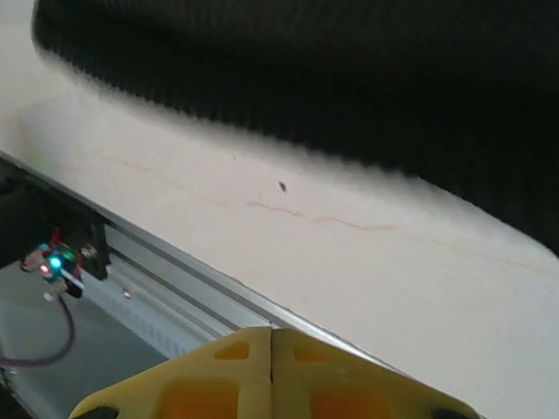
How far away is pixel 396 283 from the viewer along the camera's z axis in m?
0.252

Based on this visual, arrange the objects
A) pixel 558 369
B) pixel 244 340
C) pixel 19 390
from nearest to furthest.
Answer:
pixel 244 340
pixel 558 369
pixel 19 390

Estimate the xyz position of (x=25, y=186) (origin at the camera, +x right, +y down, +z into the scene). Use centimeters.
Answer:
(-25.1, -2.3, 48.7)

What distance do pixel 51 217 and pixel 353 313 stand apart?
1.061 feet

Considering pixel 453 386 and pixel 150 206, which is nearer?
pixel 453 386

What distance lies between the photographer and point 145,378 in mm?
73

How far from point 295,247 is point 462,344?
3.87 inches

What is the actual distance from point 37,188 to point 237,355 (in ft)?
1.486

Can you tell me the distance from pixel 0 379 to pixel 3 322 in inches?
10.65

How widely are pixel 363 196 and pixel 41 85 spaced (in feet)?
0.989

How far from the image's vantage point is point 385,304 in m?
0.263

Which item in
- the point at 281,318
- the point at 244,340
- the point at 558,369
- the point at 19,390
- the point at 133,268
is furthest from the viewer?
the point at 19,390

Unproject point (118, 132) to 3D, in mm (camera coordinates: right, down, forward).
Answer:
(-116, -55, 356)

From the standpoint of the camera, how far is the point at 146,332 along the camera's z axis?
1.519ft

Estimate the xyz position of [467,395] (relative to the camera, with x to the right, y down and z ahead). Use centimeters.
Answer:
(9.2, 9.1, 25.5)

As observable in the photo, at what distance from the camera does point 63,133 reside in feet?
1.354

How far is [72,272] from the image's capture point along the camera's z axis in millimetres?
510

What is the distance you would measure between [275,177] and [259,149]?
0.057ft

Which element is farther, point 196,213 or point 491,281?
point 196,213

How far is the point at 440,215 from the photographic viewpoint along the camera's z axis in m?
0.220

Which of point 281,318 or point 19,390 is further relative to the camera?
point 19,390

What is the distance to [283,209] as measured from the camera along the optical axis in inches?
11.05

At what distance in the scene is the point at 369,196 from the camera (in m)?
0.239
